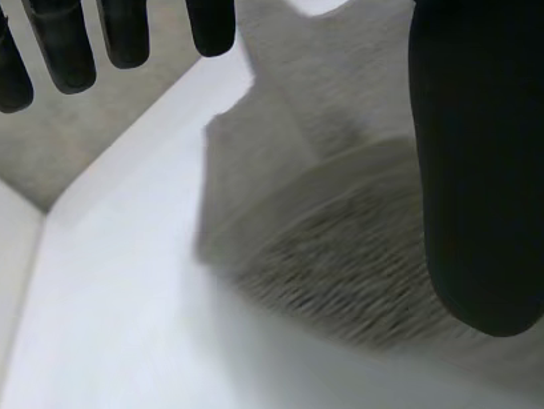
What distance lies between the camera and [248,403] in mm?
200

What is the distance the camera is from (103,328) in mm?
324

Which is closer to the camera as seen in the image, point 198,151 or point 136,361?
point 136,361

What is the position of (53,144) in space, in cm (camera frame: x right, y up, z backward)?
(-26.7, 7.3, -61.6)

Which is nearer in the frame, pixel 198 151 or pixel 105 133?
pixel 198 151

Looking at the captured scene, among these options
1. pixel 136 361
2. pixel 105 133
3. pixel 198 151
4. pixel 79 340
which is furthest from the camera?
pixel 105 133

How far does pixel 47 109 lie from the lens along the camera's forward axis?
1.958 ft

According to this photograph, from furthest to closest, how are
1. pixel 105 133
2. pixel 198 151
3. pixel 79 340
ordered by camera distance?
pixel 105 133 → pixel 198 151 → pixel 79 340

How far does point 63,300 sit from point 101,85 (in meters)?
0.298

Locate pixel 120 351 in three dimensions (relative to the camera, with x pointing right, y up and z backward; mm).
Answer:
(-88, -85, -292)

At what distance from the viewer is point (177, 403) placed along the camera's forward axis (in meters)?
0.229

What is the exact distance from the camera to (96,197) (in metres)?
0.522

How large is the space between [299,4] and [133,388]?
1.257 feet

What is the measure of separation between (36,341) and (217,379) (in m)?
0.234

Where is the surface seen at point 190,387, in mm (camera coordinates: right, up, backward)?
(-36, -81, -229)

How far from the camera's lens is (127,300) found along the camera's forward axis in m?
0.326

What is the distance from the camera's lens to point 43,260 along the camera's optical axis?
1.661 feet

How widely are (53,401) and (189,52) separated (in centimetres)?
42.8

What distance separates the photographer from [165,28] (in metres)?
0.594

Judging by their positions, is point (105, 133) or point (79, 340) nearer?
point (79, 340)

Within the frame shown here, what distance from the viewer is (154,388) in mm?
248

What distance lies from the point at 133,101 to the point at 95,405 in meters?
0.422

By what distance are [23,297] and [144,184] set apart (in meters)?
0.167
